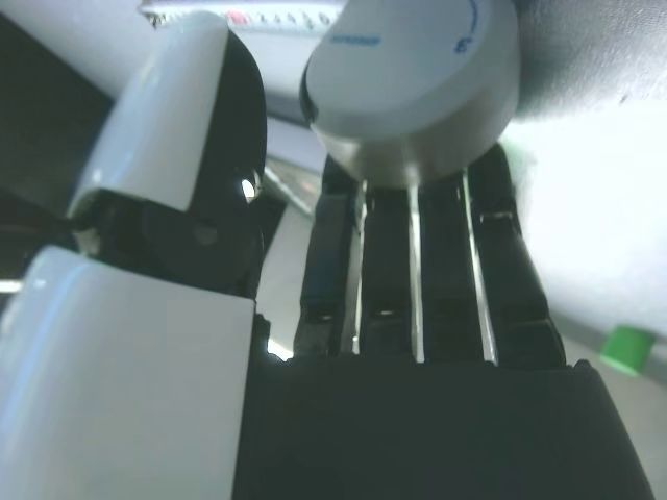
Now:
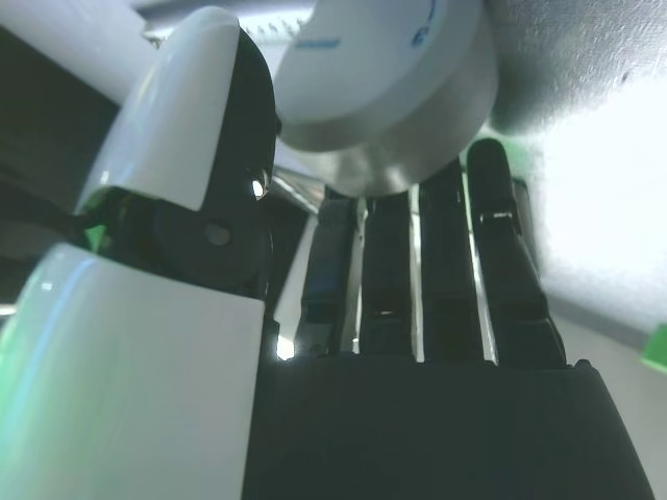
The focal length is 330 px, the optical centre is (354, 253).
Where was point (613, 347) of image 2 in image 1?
[572, 346]
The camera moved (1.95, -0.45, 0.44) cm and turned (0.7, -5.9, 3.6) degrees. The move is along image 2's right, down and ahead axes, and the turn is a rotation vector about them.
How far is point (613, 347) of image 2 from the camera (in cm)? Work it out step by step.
In image 1: (572, 346)
Lens distortion: too large to triangulate
Depth ≈ 31.1 cm
